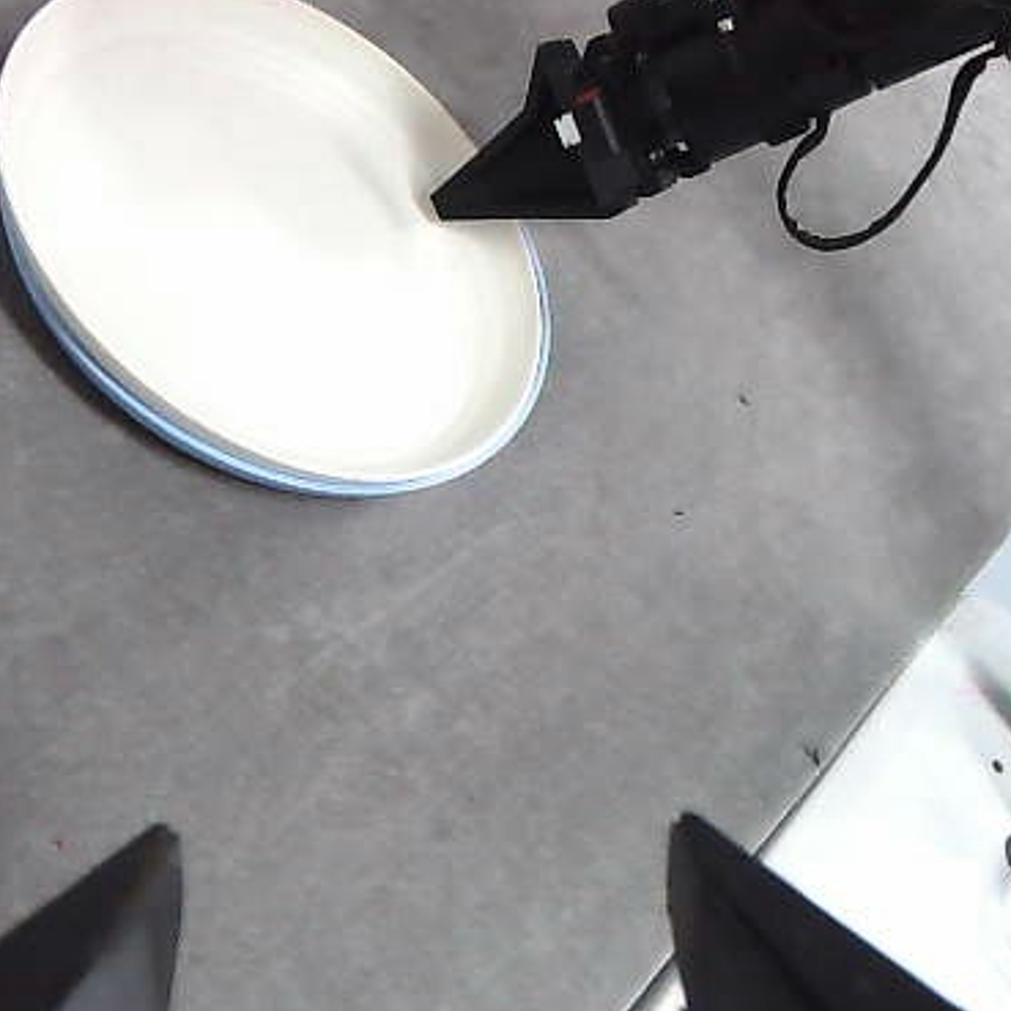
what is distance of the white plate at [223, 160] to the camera The white plate at [223, 160] sits about 18.2 inches away.
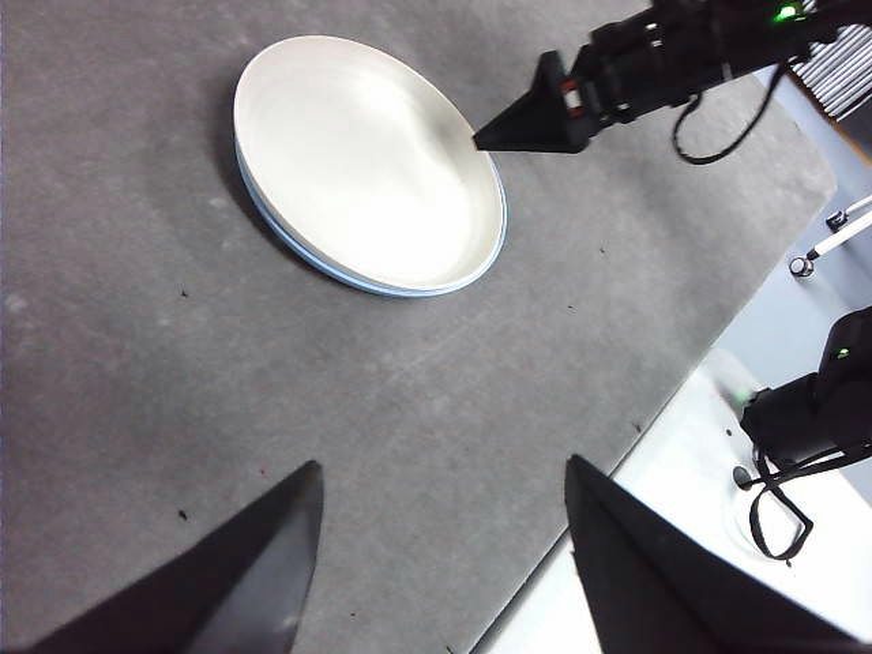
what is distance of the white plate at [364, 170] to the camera The white plate at [364, 170] sits about 17.9 inches away.
